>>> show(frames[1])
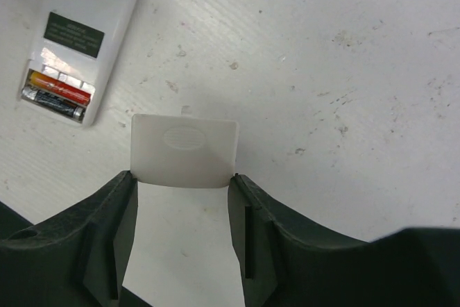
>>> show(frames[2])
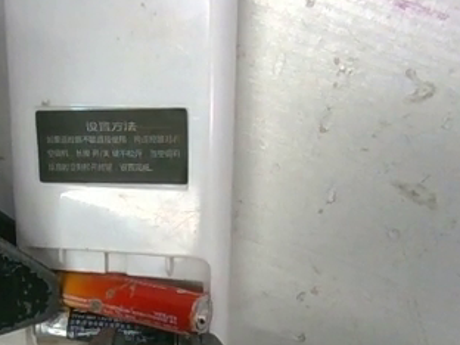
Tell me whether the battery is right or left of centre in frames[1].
Left.
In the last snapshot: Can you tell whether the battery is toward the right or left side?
Left.
